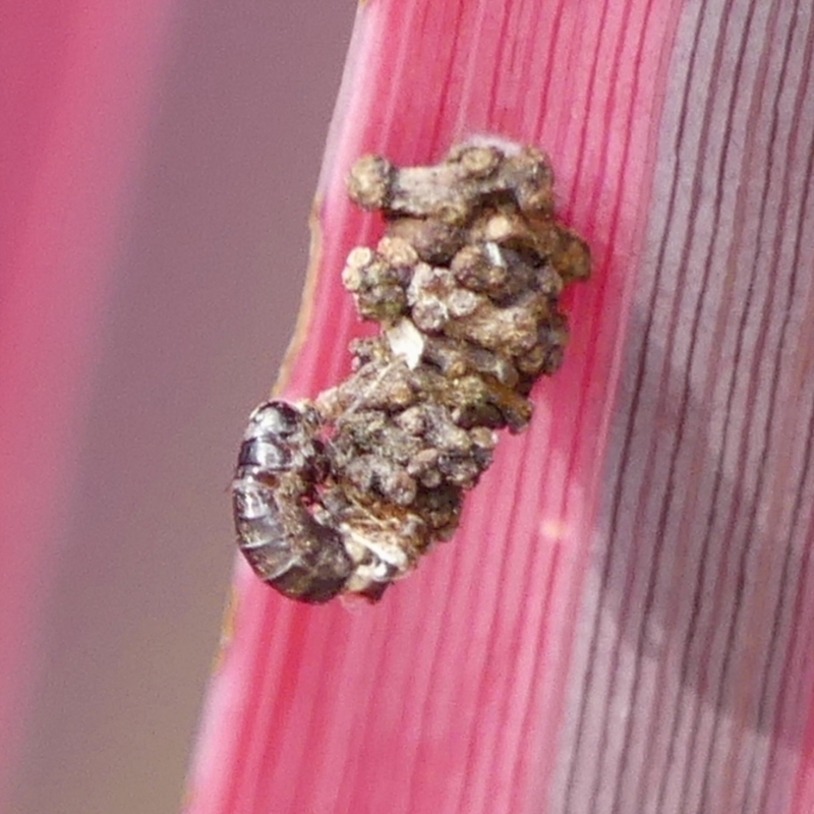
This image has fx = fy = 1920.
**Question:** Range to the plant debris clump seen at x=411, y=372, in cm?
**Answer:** 3.8 cm

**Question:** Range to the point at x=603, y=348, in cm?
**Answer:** 4.1 cm

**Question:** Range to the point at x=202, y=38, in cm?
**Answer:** 4.1 cm

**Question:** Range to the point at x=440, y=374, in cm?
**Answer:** 3.8 cm

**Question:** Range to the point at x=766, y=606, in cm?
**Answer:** 4.3 cm

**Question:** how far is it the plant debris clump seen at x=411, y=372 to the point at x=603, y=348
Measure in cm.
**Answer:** 0.5 cm

